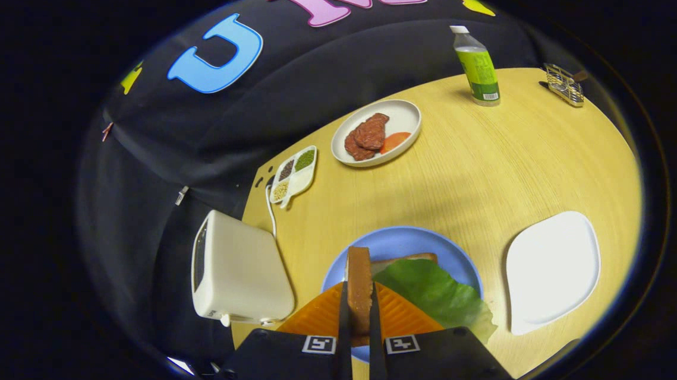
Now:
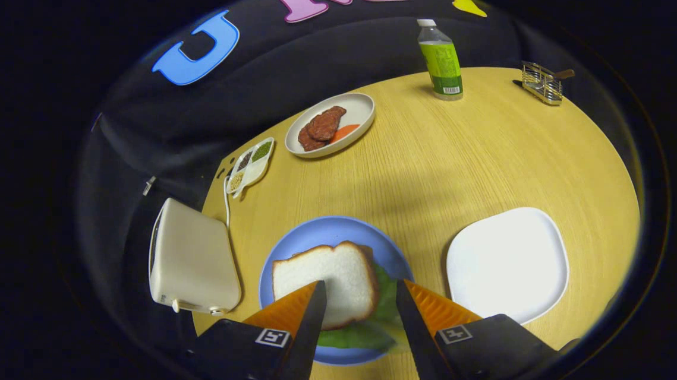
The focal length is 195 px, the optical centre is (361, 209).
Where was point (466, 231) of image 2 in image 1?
[523, 235]
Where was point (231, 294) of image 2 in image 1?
[285, 305]
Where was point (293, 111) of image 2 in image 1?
[330, 118]
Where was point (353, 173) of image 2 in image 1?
[410, 182]
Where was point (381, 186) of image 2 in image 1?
[440, 194]
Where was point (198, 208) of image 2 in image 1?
[238, 217]
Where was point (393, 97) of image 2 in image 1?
[433, 103]
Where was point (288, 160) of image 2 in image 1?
[336, 168]
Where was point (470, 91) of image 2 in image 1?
[505, 95]
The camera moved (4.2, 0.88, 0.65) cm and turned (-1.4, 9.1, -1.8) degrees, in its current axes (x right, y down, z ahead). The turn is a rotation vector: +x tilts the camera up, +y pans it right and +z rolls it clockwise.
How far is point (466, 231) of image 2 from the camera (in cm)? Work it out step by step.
In image 1: (523, 235)
Lens distortion: too large to triangulate
Estimated depth ~ 19.1 cm
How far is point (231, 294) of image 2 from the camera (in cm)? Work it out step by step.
In image 1: (285, 305)
Lens distortion: too large to triangulate
Estimated depth ~ 23.1 cm
